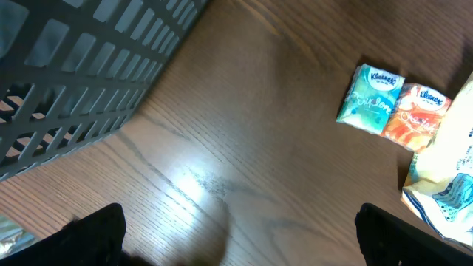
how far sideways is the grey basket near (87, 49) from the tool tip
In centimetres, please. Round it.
10 cm left, approximately.

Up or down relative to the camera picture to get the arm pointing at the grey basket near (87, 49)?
Direction: up.

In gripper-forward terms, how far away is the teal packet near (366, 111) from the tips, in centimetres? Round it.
Close to 20 cm.

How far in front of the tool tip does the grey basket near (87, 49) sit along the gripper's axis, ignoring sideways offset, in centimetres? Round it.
Roughly 9 cm ahead of the tips.

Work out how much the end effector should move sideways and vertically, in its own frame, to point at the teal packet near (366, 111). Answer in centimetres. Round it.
It's 15 cm right and 3 cm down in the gripper's frame.

